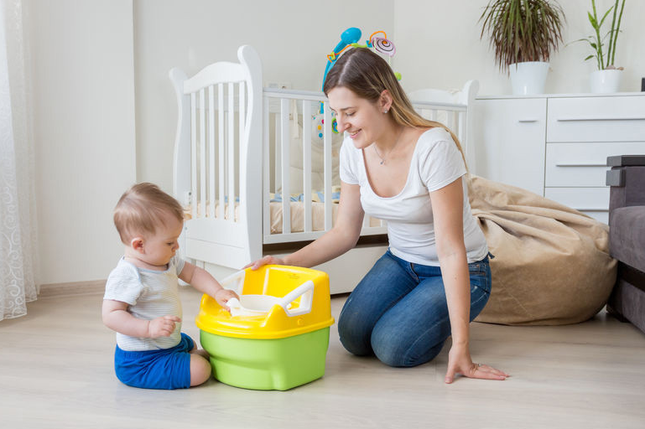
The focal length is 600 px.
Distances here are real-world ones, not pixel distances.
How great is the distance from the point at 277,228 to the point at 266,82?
1012 millimetres

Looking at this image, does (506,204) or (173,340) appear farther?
(506,204)

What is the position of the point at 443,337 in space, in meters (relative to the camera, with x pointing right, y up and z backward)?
(0.30, -0.30, -1.49)

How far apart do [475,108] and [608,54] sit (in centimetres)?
75

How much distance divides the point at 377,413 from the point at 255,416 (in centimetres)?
24

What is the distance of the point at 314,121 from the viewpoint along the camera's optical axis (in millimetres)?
2855

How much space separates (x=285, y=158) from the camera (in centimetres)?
210

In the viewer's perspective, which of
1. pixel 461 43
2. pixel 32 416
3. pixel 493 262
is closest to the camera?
pixel 32 416

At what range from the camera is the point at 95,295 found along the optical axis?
7.77ft

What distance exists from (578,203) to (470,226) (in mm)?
1560

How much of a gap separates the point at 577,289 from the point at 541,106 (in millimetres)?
1289

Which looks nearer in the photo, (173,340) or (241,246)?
(173,340)

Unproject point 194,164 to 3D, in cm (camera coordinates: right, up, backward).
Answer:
(-52, 20, -245)

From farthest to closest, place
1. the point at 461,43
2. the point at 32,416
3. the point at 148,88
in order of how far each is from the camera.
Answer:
1. the point at 461,43
2. the point at 148,88
3. the point at 32,416

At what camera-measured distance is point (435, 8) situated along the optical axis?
3378 millimetres

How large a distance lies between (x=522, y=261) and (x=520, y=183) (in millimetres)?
1171

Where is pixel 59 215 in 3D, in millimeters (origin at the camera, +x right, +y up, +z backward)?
(-1032, -5, -2346)

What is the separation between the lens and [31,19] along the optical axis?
88.5 inches

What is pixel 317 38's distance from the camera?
3.10 m

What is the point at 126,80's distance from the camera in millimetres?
2440

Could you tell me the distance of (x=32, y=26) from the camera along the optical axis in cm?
225

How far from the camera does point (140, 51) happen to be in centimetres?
255

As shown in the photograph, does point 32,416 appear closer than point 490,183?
Yes
